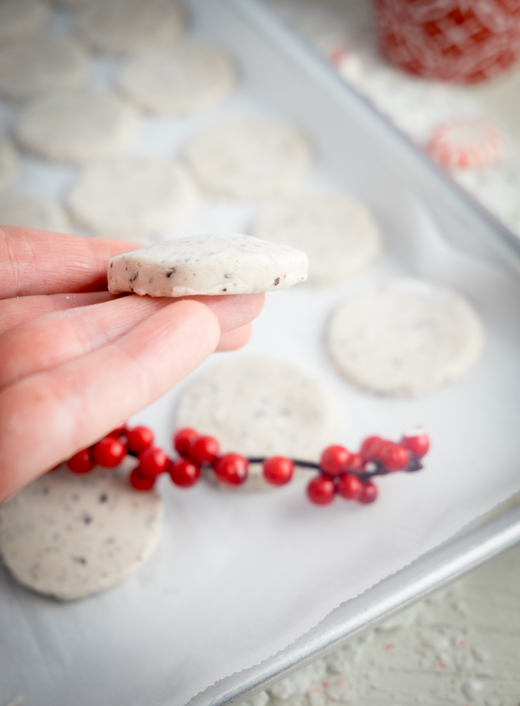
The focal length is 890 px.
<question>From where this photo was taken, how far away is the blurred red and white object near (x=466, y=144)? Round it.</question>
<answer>I'd say 34 centimeters.</answer>
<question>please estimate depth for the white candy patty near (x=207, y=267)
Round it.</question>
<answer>Roughly 20 centimeters from the viewpoint.</answer>
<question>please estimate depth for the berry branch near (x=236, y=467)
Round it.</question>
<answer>Looks like 24 centimeters.</answer>
